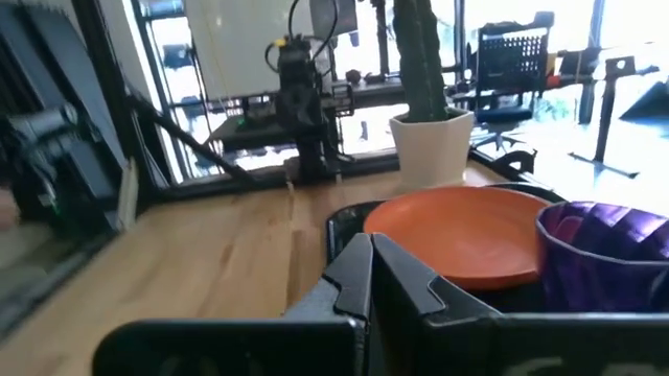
Query: Estimate depth: pixel x=220, y=309. Answer in a sentence.
Result: I'd estimate 0.391m.
Query: I need the actual distance from pixel x=417, y=62 to the plate @ x=459, y=232, not the on-screen one. Tell me briefly.
Result: About 0.290m, straight-line.
Query: From where the camera is, is pixel x=230, y=32 the more distant one compared to the plate @ x=459, y=232?
Result: yes
Query: Say the depth of pixel x=55, y=188. Tell me briefly.
Result: 0.784m.
Query: In three-dimensional space, how far apart are pixel x=220, y=309 and pixel x=573, y=77? Tell me briefly.
Result: Approximately 3.380m.
Query: Pixel x=417, y=62 closer than pixel x=612, y=262?
Result: no
